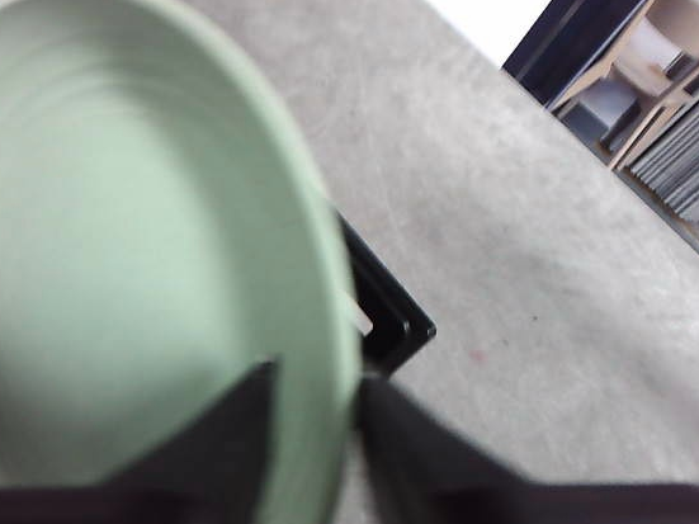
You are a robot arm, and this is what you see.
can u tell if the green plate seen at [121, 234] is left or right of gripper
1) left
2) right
1)
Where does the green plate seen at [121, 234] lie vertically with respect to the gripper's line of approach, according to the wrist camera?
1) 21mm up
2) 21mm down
1)
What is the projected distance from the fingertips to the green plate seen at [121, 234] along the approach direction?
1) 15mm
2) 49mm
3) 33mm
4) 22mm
2)
